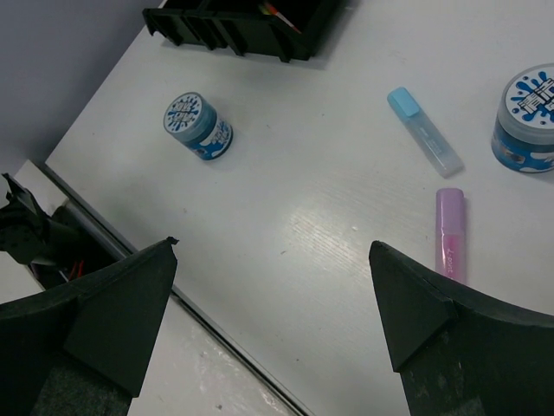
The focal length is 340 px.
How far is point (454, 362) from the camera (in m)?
0.075
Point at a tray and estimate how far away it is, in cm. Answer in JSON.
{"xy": [242, 30], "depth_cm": 47.0}
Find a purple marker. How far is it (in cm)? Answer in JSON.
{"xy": [450, 234], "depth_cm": 30.2}
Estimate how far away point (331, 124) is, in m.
0.416
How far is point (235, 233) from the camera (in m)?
0.417
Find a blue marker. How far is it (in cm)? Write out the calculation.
Location: (423, 130)
Endpoints: (415, 139), (433, 125)
Size in pixels = sqrt((433 - 415)^2 + (139 - 125)^2) = 23 px
True size ≈ 2.3 cm
Depth = focal length * true size / size in pixels = 340 * 2.3 / 23 = 34.0 cm
